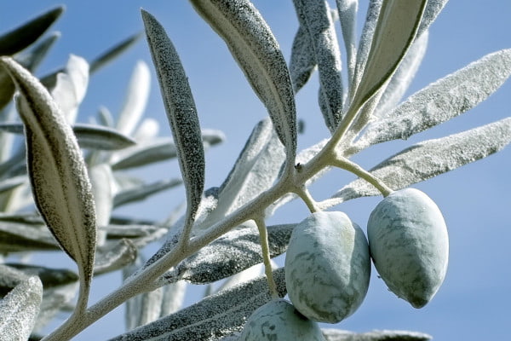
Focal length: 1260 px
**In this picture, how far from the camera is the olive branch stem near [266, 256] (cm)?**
27.1 centimeters

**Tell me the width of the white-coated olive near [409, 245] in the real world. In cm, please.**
1.5 centimeters

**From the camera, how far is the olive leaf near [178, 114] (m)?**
0.270 meters

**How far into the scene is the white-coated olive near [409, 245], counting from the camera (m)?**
0.235 meters

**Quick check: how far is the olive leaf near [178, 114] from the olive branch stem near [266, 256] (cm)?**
3.6 centimeters

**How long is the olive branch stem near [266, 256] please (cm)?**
1.8 centimeters

